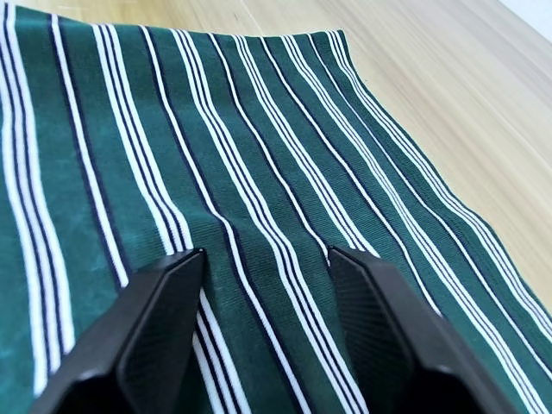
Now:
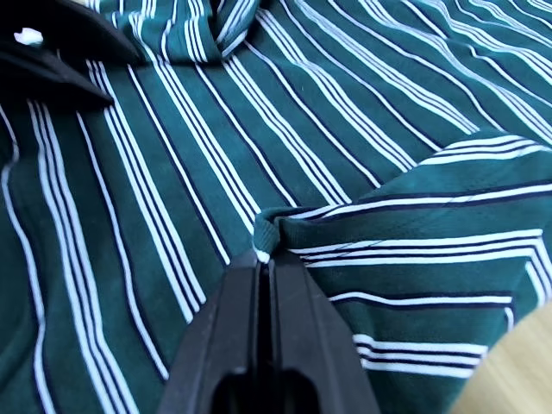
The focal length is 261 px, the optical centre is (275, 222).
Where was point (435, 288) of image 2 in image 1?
moved
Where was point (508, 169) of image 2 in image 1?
moved
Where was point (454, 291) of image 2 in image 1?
moved
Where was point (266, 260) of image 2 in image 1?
moved
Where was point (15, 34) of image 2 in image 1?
out of view
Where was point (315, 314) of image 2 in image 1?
on the gripper
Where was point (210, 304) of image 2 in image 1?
on the gripper
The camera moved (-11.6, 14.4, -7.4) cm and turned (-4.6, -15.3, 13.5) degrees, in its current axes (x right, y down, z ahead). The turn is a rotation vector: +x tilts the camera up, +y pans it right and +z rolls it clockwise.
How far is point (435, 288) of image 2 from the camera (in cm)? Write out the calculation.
In image 1: it moved, so can't triangulate
Depth ≈ 9.0 cm
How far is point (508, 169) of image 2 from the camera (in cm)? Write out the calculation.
In image 1: it moved, so can't triangulate
Depth ≈ 9.6 cm
